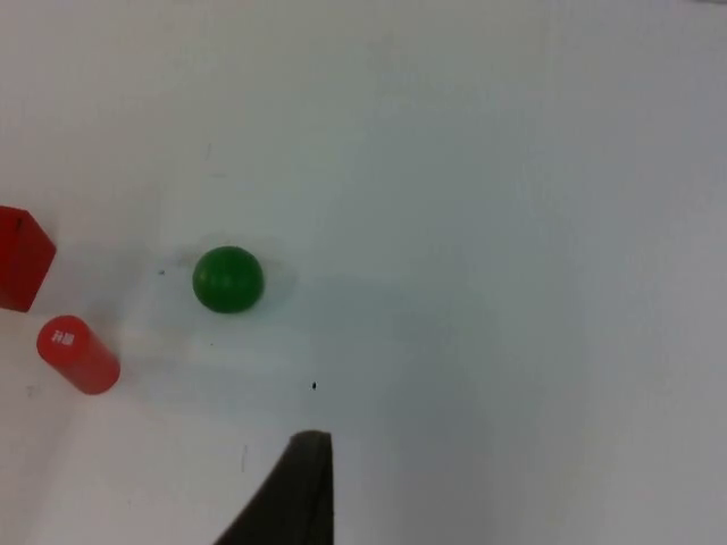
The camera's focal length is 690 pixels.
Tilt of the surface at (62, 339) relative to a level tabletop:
2°
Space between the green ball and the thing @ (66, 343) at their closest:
0.061 metres
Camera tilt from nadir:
28°
